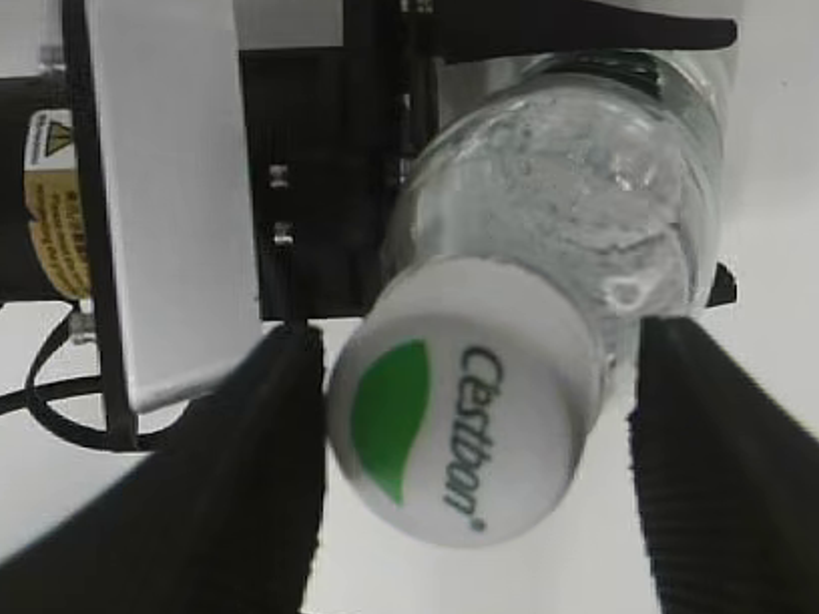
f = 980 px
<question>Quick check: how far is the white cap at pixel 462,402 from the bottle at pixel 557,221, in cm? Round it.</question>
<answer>5</answer>
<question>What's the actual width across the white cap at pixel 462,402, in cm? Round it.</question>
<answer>3</answer>
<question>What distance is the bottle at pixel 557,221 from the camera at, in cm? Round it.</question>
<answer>15</answer>
